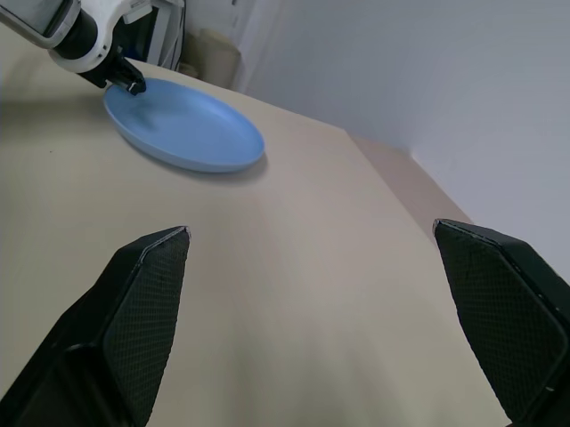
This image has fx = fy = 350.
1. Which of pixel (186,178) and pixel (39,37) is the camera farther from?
Pixel (186,178) is the more distant one.
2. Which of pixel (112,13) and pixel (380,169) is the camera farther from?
Pixel (380,169) is the more distant one.
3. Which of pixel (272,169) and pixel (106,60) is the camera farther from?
Pixel (272,169) is the more distant one.
